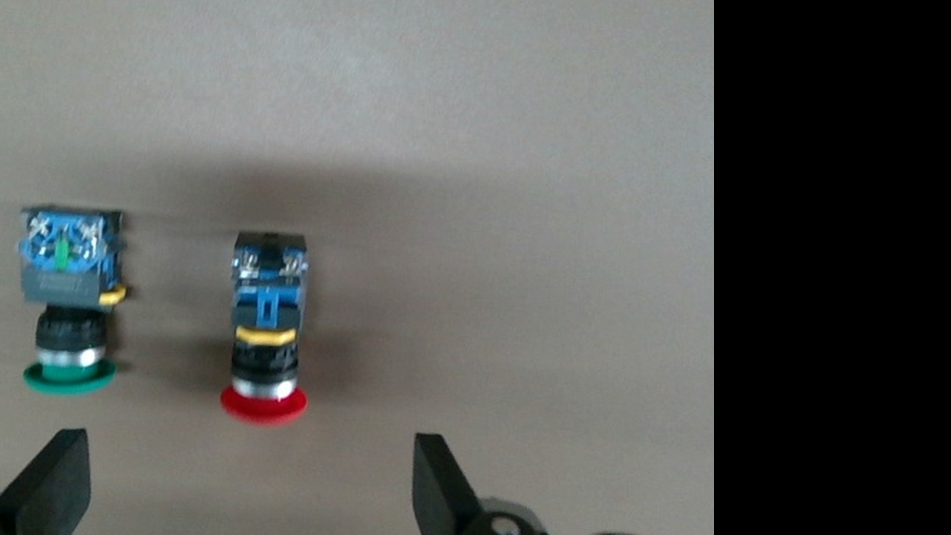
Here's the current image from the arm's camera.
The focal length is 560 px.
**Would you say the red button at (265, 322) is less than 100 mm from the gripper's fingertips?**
Yes

